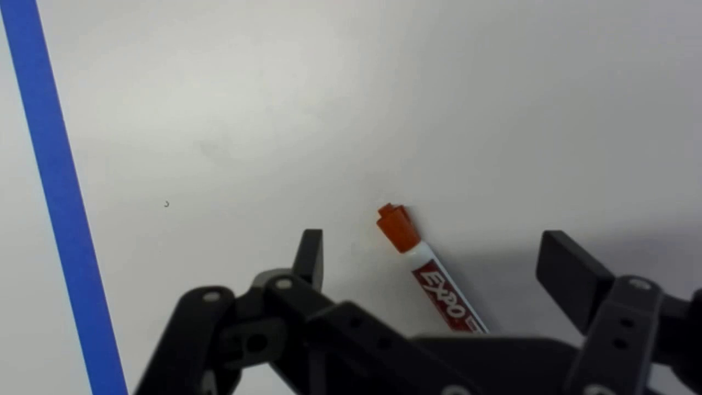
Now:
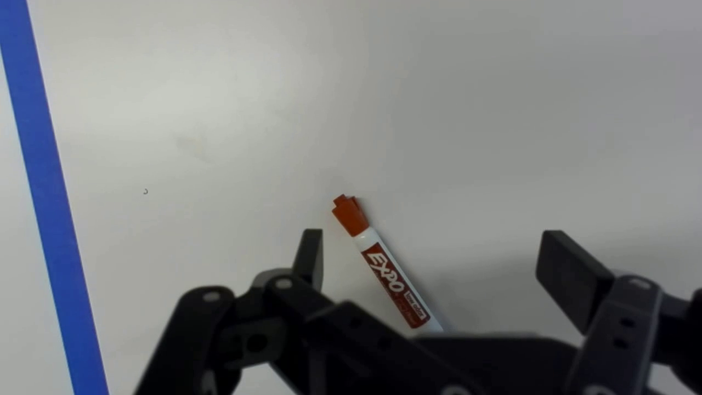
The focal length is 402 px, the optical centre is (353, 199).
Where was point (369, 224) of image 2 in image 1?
[421, 237]
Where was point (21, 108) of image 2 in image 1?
[33, 115]
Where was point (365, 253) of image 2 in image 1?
[417, 272]
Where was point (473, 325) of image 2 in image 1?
hidden
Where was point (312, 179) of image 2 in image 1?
[352, 185]
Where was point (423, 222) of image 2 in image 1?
[486, 234]
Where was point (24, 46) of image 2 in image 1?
[33, 47]
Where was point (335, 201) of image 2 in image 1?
[380, 211]
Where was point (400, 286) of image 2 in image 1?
[461, 311]
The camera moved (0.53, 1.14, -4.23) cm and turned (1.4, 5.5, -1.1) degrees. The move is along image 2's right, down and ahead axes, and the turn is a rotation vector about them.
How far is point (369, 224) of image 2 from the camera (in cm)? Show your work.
In image 1: (421, 237)
Lens distortion: small
Without the rotation = (421, 237) rotated by (-1.4, -5.5, 1.1) degrees = (381, 247)
Disparity in y = 247 - 224 = 23 px
Pixels from centre = 247 - 199 = 48 px
Depth = (focal length * move down - pixels from centre * move ahead) / disparity = (402 * 1.14 - 48 * (-4.23)) / 23 = (458.28 - (-203.04)) / 23 = 661.32 / 23 = 28.8 cm
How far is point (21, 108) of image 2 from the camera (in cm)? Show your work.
In image 1: (33, 115)
Lens distortion: small
Without the rotation = (33, 115) rotated by (-1.4, -5.5, 1.1) degrees = (-32, 111)
Disparity in x = -32 - 21 = -53 px
Pixels from centre = -32 - 353 = -385 px
Depth = (focal length * move right - pixels from centre * move ahead) / disparity = (402 * 0.53 - (-385) * (-4.23)) / (-53) = (213.06 - 1628.55) / (-53) = -1415.49 / (-53) = 26.7 cm
